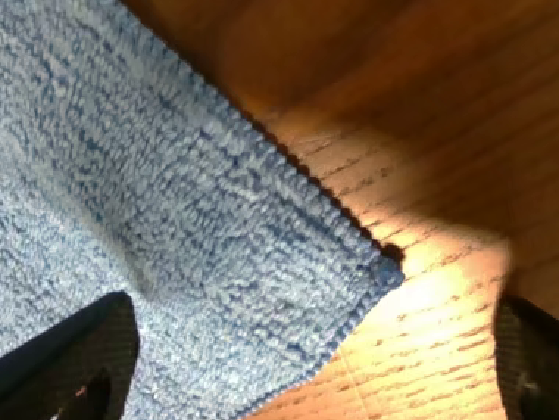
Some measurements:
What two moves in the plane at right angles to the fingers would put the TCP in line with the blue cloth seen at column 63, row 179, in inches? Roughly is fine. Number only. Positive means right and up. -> -2, +1
